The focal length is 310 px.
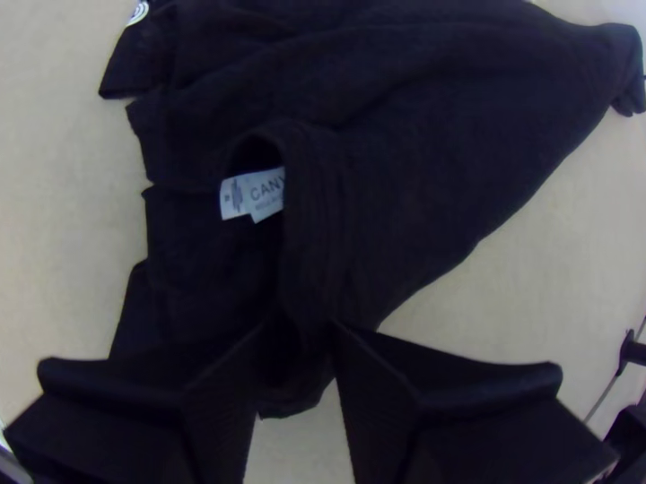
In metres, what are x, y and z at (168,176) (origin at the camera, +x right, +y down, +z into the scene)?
(-0.065, -0.029, 0.118)

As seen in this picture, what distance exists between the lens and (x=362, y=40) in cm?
14.1

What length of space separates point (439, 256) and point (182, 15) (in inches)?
7.48

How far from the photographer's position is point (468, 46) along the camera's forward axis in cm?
15.7

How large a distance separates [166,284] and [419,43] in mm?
185

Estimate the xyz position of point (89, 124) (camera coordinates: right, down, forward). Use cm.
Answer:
(-13.1, -6.9, 12.9)

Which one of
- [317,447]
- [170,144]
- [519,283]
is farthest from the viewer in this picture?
[519,283]

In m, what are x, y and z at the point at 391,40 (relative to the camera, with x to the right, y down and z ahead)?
(0.041, -0.113, 0.145)

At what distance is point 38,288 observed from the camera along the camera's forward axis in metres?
0.119

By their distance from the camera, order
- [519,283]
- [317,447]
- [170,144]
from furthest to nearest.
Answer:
[519,283], [317,447], [170,144]

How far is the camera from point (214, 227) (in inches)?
4.83

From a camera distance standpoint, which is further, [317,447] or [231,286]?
[317,447]

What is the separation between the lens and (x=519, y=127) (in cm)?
16.3

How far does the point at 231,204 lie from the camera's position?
12.0 centimetres

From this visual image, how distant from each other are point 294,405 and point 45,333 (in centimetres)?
14.9

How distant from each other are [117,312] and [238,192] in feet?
0.300

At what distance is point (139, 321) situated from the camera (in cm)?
12.2

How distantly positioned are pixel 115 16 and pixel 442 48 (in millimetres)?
215

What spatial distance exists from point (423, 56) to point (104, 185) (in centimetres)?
19.0

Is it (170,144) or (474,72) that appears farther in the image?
(474,72)

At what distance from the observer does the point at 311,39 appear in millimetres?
135

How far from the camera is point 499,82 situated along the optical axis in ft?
0.551

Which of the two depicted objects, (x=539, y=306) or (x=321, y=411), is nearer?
(x=321, y=411)
